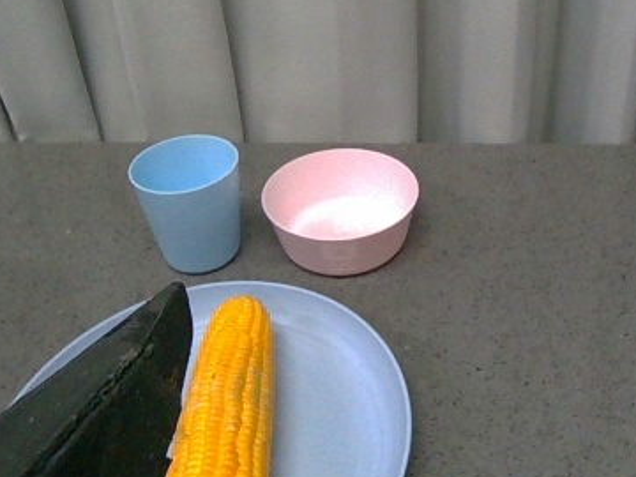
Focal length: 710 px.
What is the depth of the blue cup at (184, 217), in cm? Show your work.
Actual size: about 10.3 cm
Edges: (184, 136), (184, 272)
Size in the image = 272 - 136 = 136 px
Distance from the camera = focal length * actual size / size in the image = 710 * 10.3 / 136 = 53.8 cm
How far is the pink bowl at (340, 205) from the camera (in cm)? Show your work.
Actual size: about 11.3 cm
Edges: (265, 212), (412, 212)
Size in the image = 412 - 265 = 147 px
Distance from the camera = focal length * actual size / size in the image = 710 * 11.3 / 147 = 54.6 cm
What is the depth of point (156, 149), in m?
0.53
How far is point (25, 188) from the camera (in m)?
0.63
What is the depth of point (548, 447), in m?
0.40
